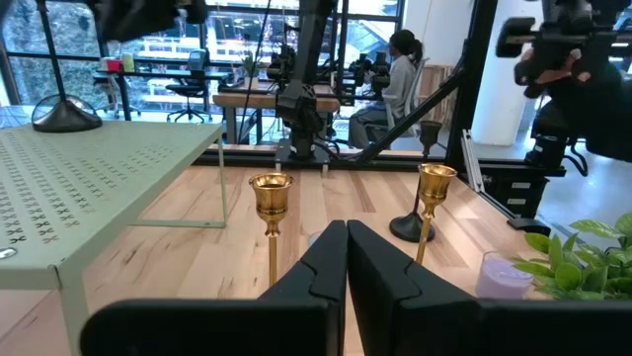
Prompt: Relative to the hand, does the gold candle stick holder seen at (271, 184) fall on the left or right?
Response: left

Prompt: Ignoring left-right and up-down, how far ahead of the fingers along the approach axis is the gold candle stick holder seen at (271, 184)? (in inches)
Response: 4.9 inches

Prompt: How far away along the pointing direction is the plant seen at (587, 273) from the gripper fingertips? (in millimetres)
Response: 76 millimetres

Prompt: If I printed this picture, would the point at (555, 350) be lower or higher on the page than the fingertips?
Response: lower

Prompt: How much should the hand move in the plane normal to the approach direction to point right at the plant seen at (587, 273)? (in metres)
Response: 0.163 metres to the right, 0.070 metres down

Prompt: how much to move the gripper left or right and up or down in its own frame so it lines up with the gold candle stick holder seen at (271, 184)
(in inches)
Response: 1.8 inches to the left, 1.1 inches down

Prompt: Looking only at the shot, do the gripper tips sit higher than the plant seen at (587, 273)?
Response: yes

